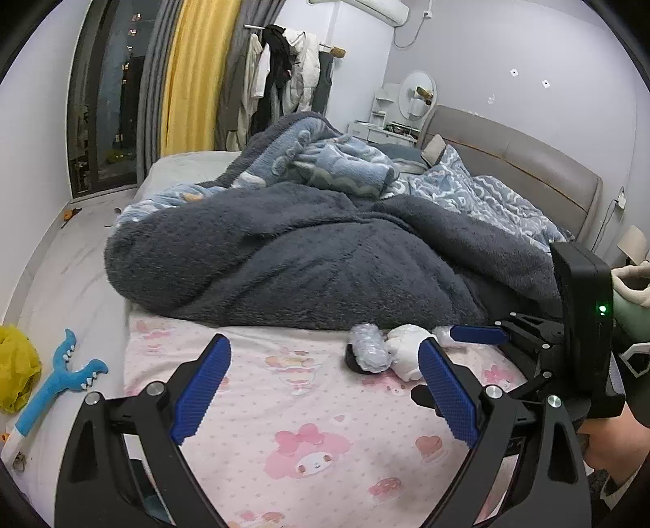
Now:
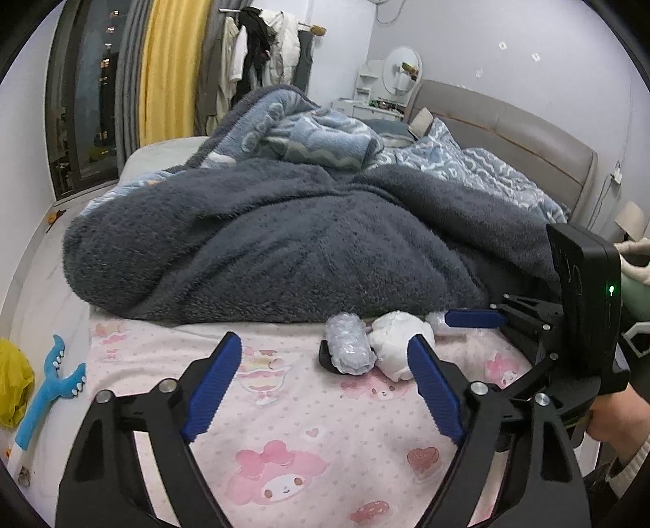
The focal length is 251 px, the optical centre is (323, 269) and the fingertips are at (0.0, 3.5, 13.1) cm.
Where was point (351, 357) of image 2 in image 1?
[373, 357]
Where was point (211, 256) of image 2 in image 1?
[257, 269]
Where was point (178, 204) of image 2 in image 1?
[230, 221]
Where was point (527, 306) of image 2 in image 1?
[531, 325]
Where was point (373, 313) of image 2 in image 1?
[389, 325]
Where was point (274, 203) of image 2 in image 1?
[308, 227]
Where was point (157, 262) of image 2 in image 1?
[209, 270]
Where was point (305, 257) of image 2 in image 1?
[336, 274]
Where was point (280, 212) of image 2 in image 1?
[314, 234]
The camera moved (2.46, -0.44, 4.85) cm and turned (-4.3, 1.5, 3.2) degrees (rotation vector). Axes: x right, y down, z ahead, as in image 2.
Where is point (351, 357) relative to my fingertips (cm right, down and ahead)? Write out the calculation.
Same point in image 1: (373, 357)
Lens distortion: too large to triangulate
Depth by eye ~ 19.0 cm
Right of the camera ~ 2.2 cm
Down from the camera ~ 7.0 cm
Offset = (right, down, depth) - fingertips = (2.2, 7.0, 19.0) - (0.0, 3.5, 13.1) = (2.2, 3.5, 5.9) cm
Is that point where the fingertips would close? no
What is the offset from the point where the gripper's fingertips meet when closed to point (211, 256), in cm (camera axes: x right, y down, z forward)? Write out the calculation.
Same point in image 1: (257, 269)
Lens distortion: too large to triangulate
Depth by eye ~ 21.6 cm
Right of the camera ~ -10.5 cm
Down from the camera ~ -1.2 cm
Offset = (right, down, depth) - fingertips = (-10.5, -1.2, 21.6) - (0.0, 3.5, 13.1) = (-10.5, -4.7, 8.5) cm
Is that point where the fingertips would close? no
